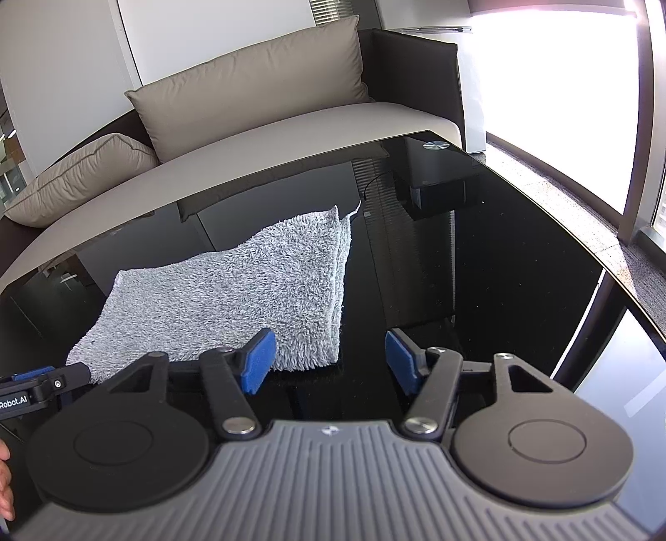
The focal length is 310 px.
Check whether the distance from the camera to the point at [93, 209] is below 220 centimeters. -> yes
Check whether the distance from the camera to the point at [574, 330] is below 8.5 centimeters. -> no
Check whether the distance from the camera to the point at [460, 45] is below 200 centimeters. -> yes
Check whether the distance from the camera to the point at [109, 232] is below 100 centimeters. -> yes
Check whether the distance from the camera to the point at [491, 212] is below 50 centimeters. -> yes
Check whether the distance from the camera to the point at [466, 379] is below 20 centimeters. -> yes
